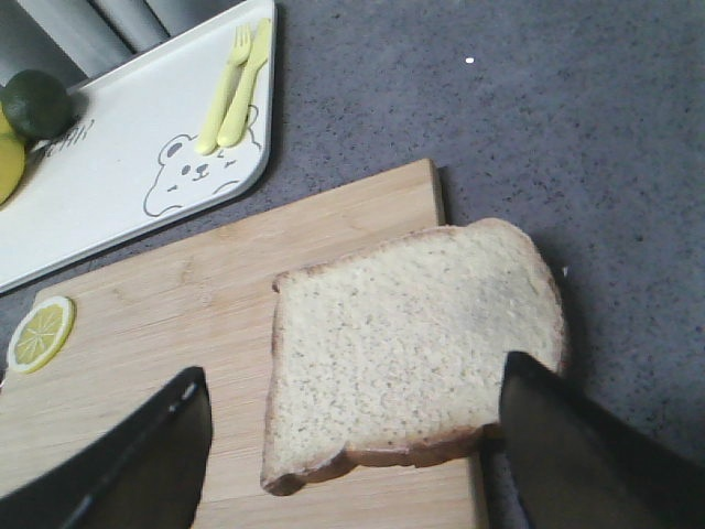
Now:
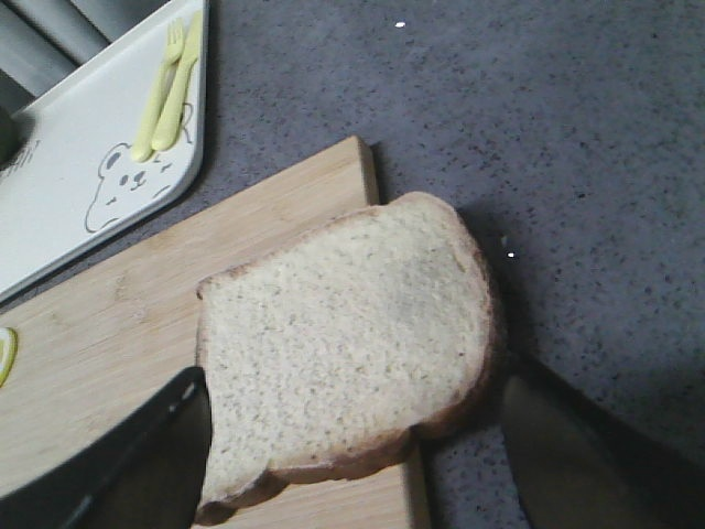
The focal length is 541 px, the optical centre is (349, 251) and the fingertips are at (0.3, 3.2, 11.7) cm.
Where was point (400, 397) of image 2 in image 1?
[474, 398]
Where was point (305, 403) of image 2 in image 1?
[381, 395]
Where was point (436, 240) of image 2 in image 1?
[512, 264]
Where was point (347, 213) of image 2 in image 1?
[425, 229]
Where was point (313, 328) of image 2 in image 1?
[389, 329]
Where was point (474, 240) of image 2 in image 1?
[548, 268]
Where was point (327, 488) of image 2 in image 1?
[395, 473]
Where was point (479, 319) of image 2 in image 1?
[552, 338]
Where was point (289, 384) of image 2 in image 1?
[365, 376]
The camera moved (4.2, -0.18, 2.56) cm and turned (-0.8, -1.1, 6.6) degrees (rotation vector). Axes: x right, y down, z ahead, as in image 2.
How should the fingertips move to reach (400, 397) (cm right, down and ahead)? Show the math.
Same point in image 1: (474, 398)
Lens distortion: small
Without the rotation = (474, 398) rotated by (0.8, 1.1, -6.6) degrees = (500, 375)
Shift in x = 500 - 400 = 100 px
Pixels from centre = 500 - 349 = 151 px
Depth = (focal length · move right - pixels from centre · move ahead) / shift = (541 · 4.2 - 151 · 2.56) / 100 = (2272.2 - 386.56) / 100 = 1885.64 / 100 = 18.9 cm
Right of the camera = (x - centre x) · depth / focal length = (400 - 349) · 18.9 / 541 = 1.8 cm
Down from the camera = (y - centre y) · depth / focal length = (397 - 251) · 18.9 / 541 = 5.1 cm
Offset = (right, down, depth) - fingertips = (1.8, 5.1, 18.9) - (0.3, 3.2, 11.7) = (1.5, 1.9, 7.2) cm
Between the fingers? no
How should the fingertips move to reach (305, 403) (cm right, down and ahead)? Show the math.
Same point in image 1: (381, 395)
Lens distortion: small
Without the rotation = (381, 395) rotated by (0.8, 1.1, -6.6) degrees = (407, 382)
Shift in x = 407 - 305 = 102 px
Pixels from centre = 407 - 349 = 58 px
Depth = (focal length · move right - pixels from centre · move ahead) / shift = (541 · 4.2 - 58 · 2.56) / 102 = (2272.2 - 148.48) / 102 = 2123.72 / 102 = 20.8 cm
Right of the camera = (x - centre x) · depth / focal length = (305 - 349) · 20.8 / 541 = -1.7 cm
Down from the camera = (y - centre y) · depth / focal length = (403 - 251) · 20.8 / 541 = 5.8 cm
Offset = (right, down, depth) - fingertips = (-1.7, 5.8, 20.8) - (0.3, 3.2, 11.7) = (-2.0, 2.6, 9.1) cm
Between the fingers? no
